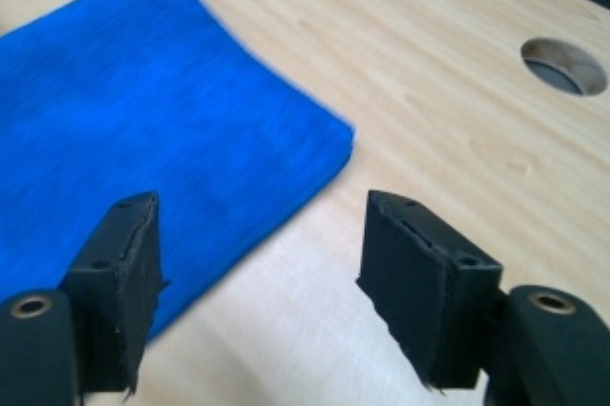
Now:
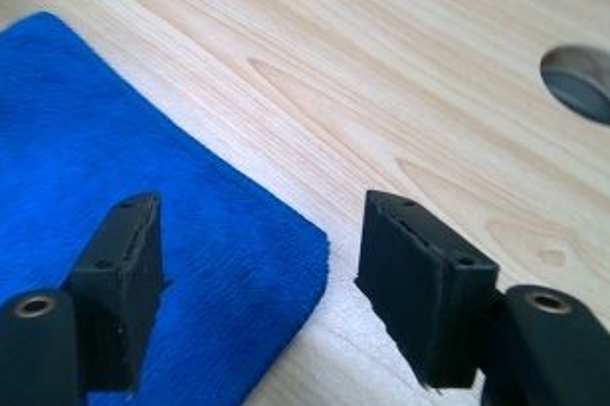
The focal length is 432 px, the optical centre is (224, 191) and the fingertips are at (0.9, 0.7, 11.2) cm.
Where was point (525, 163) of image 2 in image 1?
[502, 109]
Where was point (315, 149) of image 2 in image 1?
[345, 83]
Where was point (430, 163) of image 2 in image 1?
[431, 100]
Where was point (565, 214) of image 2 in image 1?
[529, 144]
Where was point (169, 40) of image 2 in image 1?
[240, 3]
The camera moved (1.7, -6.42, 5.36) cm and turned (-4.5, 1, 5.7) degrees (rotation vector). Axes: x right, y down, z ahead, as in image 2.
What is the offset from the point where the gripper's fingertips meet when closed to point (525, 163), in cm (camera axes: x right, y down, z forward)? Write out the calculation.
Match in image 1: (502, 109)
Lens distortion: small
With the camera's turn undone = (502, 109) rotated by (4.5, -1, -5.7) degrees = (486, 47)
Shift in y = 47 − 163 = -116 px
Pixels from centre = 47 − 191 = -144 px
Depth = (focal length × move down − pixels from centre × move ahead) ÷ shift = (432 × (-6.42) − (-144) × 5.36) ÷ (-116) = (-2773.44 − (-771.84)) ÷ (-116) = -2001.6 ÷ (-116) = 17.3 cm
Right of the camera = (x − centre x) × depth ÷ focal length = (525 − 224) × 17.3 ÷ 432 = 12.1 cm
Down from the camera = (y − centre y) × depth ÷ focal length = (163 − 191) × 17.3 ÷ 432 = -1.1 cm
Offset = (right, down, depth) − fingertips = (12.1, -1.1, 17.3) − (0.9, 0.7, 11.2) = (11.2, -1.8, 6.1) cm
Would the fingertips close on that exact spot? no
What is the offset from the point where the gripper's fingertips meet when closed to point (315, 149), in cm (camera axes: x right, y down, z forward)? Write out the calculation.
Match in image 1: (345, 83)
Lens distortion: small
With the camera's turn undone = (345, 83) rotated by (4.5, -1, -5.7) degrees = (327, 35)
Shift in y = 35 − 149 = -114 px
Pixels from centre = 35 − 191 = -156 px
Depth = (focal length × move down − pixels from centre × move ahead) ÷ shift = (432 × (-6.42) − (-156) × 5.36) ÷ (-114) = (-2773.44 − (-836.16)) ÷ (-114) = -1937.28 ÷ (-114) = 17.0 cm
Right of the camera = (x − centre x) × depth ÷ focal length = (315 − 224) × 17.0 ÷ 432 = 3.6 cm
Down from the camera = (y − centre y) × depth ÷ focal length = (149 − 191) × 17.0 ÷ 432 = -1.7 cm
Offset = (right, down, depth) − fingertips = (3.6, -1.7, 17.0) − (0.9, 0.7, 11.2) = (2.7, -2.4, 5.8) cm
Would the fingertips close on that exact spot? no
